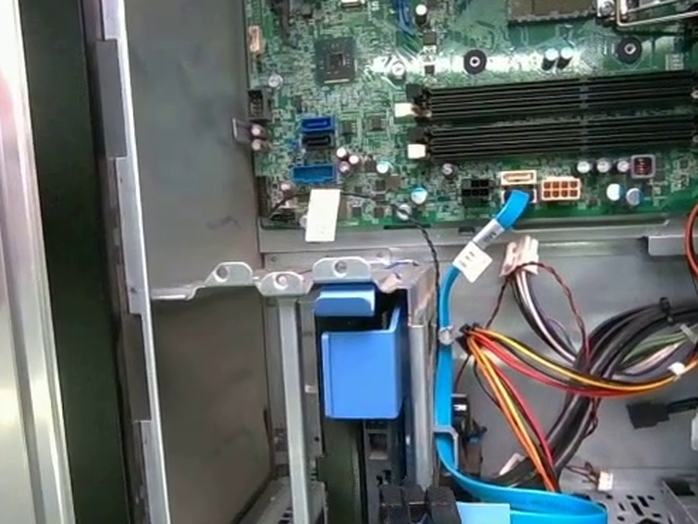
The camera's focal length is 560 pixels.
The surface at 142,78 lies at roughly 216 millimeters from the camera.
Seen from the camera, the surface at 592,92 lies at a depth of 269 millimeters.
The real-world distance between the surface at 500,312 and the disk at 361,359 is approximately 157 millimeters.
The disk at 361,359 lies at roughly 162 millimeters from the camera.
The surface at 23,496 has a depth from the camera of 375 millimeters.
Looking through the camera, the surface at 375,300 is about 164 millimeters away.
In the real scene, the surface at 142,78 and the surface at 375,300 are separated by 128 millimeters, point to point.
